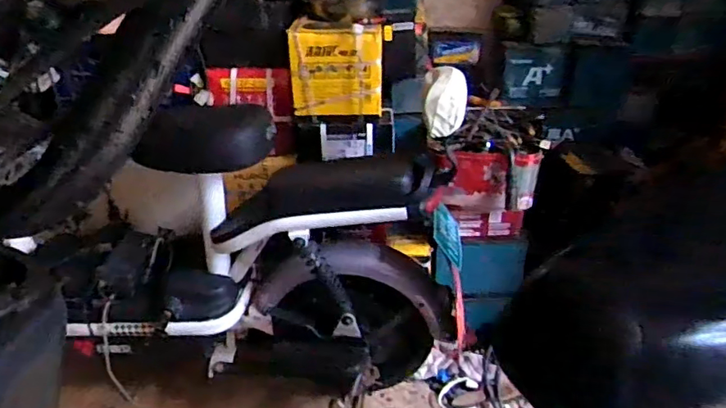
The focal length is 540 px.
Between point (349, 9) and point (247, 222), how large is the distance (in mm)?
530

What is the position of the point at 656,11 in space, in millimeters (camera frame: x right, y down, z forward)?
(702, -459, 1296)

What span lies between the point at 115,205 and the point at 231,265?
41.7cm

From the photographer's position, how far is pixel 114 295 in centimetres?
114.1

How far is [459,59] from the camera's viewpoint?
5.079ft

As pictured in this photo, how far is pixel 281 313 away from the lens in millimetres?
1201

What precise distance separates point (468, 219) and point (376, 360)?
1.298 feet

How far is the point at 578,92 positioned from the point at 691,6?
347mm

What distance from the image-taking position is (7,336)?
22.9cm

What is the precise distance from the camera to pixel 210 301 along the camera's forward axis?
1158 millimetres

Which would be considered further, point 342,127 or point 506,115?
point 506,115

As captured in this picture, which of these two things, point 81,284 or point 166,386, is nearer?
point 81,284

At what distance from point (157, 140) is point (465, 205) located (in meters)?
0.70

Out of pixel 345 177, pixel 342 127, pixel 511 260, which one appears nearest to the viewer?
pixel 345 177

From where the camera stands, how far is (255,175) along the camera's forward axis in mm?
1289

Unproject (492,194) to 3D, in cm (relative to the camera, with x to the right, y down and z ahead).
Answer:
(27.6, -2.0, 116.2)

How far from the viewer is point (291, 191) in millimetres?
1063

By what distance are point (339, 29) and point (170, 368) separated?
2.810 feet

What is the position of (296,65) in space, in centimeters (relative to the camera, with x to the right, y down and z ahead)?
(-14.2, -29.5, 115.0)

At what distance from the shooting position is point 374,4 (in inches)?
47.56

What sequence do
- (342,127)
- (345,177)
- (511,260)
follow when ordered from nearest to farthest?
(345,177) → (342,127) → (511,260)

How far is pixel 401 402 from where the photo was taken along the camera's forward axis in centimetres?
139.1
